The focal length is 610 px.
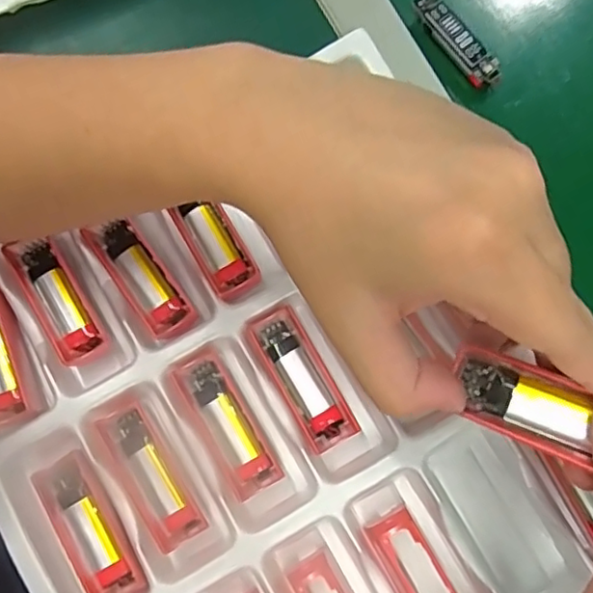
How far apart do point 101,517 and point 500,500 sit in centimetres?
21.7

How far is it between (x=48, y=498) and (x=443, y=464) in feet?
0.705

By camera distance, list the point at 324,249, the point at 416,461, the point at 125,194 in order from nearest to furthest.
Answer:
the point at 324,249, the point at 125,194, the point at 416,461

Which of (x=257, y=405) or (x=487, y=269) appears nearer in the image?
(x=487, y=269)

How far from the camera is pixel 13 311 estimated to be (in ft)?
1.144

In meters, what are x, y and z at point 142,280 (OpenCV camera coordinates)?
(-0.087, -0.009, 0.348)

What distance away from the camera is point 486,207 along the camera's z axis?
0.547ft

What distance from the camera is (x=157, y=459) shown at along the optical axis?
327mm

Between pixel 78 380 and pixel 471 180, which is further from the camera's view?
pixel 78 380

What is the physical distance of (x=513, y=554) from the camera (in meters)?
0.332

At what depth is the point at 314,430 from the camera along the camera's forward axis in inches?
12.97

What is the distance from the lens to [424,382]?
21.3cm

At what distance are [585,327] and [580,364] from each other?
0.017 metres

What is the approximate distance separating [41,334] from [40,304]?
0.056 ft

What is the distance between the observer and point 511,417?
22.1 cm

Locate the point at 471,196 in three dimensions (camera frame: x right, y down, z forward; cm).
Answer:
(4.8, -2.7, 17.0)

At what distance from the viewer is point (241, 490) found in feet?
1.057

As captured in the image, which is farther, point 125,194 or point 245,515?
point 245,515

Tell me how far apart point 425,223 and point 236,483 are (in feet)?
0.670

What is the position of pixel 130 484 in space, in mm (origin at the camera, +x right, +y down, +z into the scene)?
(-89, 101, 324)

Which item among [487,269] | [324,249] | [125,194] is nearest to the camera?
[487,269]

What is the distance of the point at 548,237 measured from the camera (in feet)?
0.593

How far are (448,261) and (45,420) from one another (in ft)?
0.826
